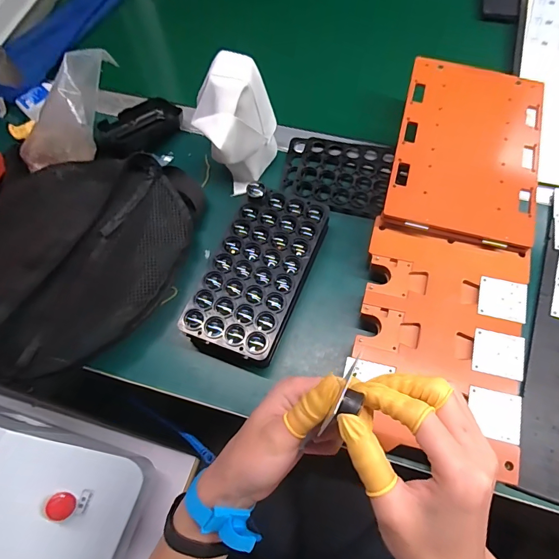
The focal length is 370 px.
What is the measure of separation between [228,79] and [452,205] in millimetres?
272

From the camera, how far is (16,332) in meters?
0.41

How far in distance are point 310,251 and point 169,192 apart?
193 mm

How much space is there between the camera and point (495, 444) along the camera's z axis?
310 millimetres

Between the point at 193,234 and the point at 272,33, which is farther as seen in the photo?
the point at 272,33

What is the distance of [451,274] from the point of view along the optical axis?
1.273ft

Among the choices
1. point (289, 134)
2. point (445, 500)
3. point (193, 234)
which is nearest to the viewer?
point (445, 500)

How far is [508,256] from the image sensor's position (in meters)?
0.39

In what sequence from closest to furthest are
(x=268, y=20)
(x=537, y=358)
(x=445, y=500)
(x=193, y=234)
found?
1. (x=445, y=500)
2. (x=537, y=358)
3. (x=193, y=234)
4. (x=268, y=20)

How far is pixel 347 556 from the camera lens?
0.39 metres

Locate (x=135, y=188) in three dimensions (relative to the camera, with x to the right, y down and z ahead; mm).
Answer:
(-166, -102, 460)

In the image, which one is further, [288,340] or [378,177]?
[378,177]

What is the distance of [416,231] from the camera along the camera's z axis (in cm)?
40.6

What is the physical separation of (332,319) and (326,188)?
0.17 m

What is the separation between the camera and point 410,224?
1.319ft

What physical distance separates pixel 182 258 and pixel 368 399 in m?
0.29

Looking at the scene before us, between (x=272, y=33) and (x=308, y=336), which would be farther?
(x=272, y=33)

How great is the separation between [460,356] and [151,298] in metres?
0.33

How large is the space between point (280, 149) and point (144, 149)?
7.11 inches

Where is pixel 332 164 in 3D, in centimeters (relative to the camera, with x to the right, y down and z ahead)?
(7.0, -14.5, 49.9)

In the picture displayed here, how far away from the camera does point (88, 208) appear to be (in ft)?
1.48

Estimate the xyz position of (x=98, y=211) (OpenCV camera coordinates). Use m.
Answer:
(-0.206, -0.073, 0.451)

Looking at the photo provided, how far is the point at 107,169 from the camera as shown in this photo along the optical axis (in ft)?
1.54
